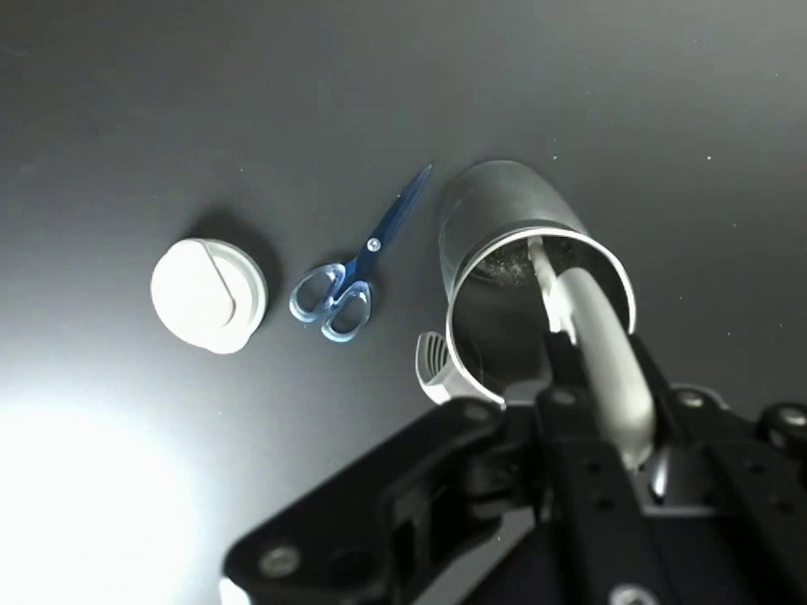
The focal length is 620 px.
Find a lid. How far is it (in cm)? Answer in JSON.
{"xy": [208, 284], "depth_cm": 47.8}
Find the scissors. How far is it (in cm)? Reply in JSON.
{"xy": [320, 303], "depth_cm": 50.3}
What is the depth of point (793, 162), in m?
0.490
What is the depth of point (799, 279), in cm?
52.3
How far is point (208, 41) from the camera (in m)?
0.438
